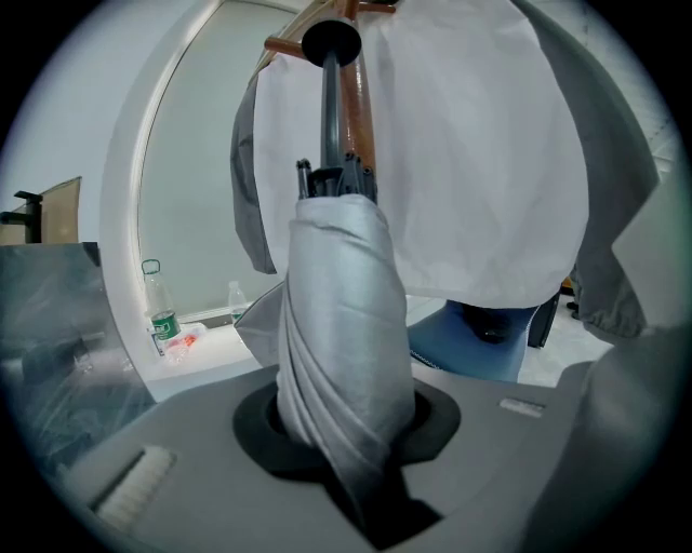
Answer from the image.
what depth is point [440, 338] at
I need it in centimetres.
44.8
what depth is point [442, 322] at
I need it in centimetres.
52.8
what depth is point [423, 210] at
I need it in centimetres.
14.2
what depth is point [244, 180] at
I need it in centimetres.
23.5
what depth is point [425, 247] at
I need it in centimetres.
14.8
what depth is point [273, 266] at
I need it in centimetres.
29.6
